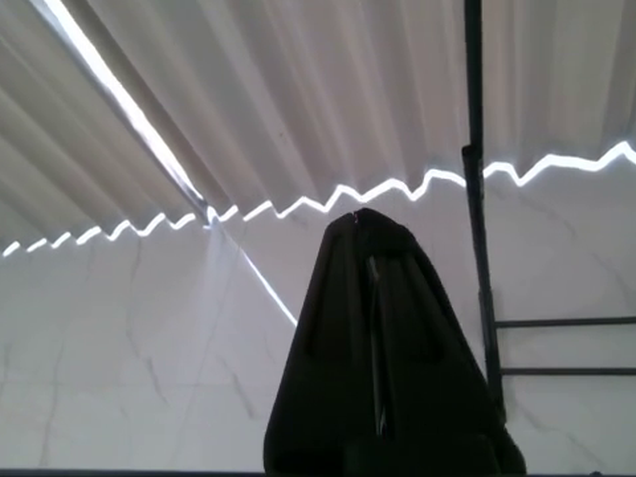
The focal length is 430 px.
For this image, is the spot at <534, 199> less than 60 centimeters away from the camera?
no
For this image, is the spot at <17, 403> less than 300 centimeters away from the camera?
yes
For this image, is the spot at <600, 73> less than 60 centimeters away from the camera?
no
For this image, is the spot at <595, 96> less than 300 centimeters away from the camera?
yes
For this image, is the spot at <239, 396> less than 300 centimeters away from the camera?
yes
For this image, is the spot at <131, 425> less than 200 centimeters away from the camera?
yes
